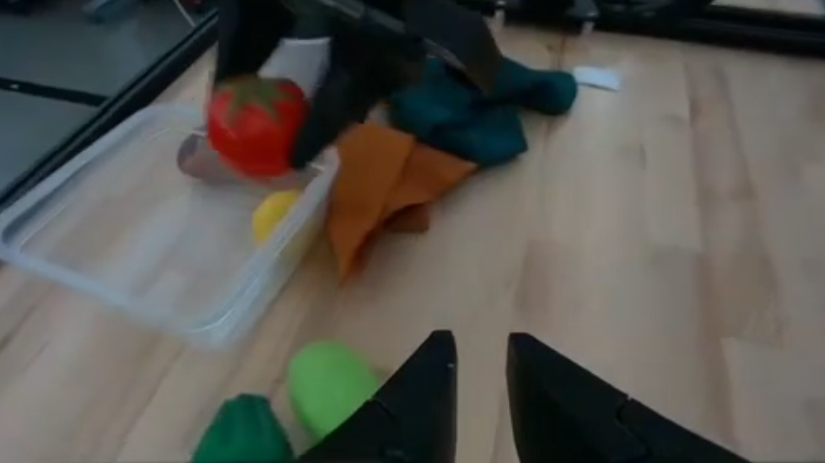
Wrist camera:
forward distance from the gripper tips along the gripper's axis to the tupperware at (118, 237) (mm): 296
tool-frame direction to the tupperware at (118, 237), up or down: down
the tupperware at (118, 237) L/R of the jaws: left
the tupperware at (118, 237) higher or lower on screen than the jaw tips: higher
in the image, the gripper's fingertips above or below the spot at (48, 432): above
